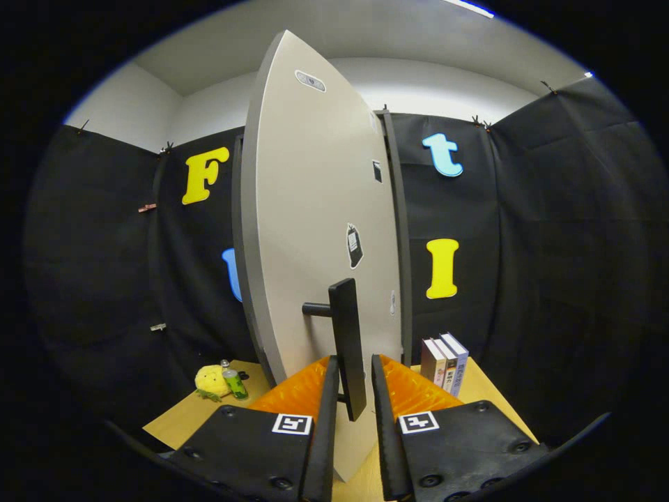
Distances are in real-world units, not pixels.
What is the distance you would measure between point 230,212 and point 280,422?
964mm

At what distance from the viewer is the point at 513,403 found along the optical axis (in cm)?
61.8

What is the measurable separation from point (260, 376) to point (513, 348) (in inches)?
46.17

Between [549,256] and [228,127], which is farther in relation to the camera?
[228,127]

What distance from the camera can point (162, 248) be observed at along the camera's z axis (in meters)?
0.880

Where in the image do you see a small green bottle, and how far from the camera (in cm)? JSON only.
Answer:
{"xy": [235, 383], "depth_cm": 58.4}

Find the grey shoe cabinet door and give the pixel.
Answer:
(314, 208)

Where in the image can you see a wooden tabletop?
[182, 417]

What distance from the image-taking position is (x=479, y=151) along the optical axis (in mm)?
865

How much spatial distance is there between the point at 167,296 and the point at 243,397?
0.645 m

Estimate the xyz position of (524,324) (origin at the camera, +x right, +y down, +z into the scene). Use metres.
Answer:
(0.857, 0.379, 0.719)

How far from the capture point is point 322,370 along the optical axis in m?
0.114

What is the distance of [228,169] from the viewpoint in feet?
2.904

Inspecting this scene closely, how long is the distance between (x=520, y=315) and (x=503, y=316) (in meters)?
0.102

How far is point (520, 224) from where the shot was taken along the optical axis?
2.515ft

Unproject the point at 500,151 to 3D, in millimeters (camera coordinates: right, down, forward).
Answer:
(806, -590, 815)

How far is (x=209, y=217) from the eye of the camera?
0.892 m

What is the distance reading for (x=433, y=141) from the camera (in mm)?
874

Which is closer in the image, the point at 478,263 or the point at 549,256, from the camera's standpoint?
the point at 549,256
